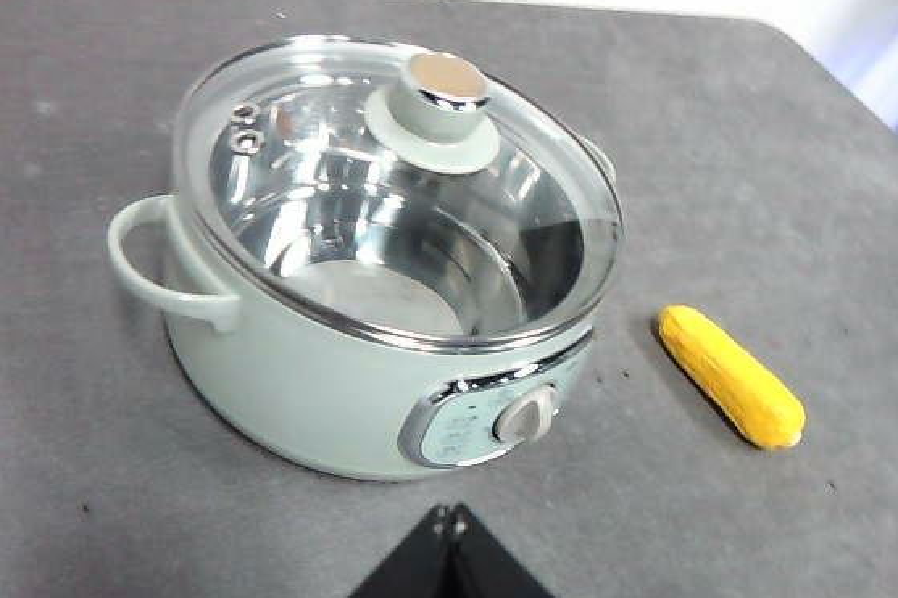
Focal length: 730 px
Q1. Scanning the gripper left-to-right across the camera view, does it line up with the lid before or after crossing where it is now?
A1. Before.

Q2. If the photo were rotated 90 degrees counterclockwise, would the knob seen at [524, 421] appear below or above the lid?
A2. Above.

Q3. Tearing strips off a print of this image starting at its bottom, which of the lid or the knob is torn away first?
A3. The knob.

